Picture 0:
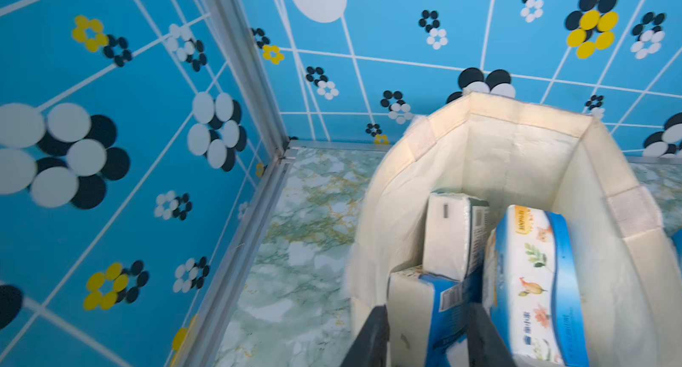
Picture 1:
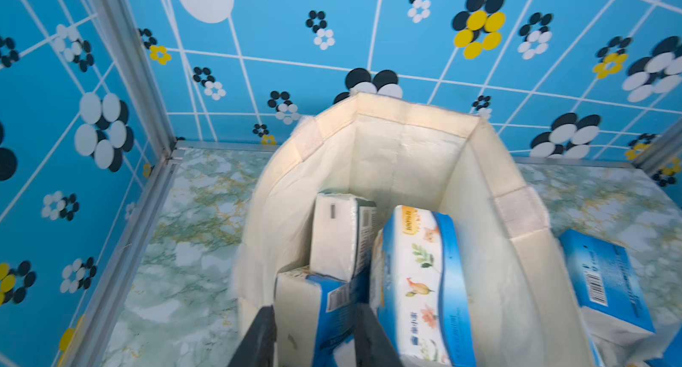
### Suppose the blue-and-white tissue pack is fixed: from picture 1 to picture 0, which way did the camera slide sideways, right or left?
Left.

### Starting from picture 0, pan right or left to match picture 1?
Right.

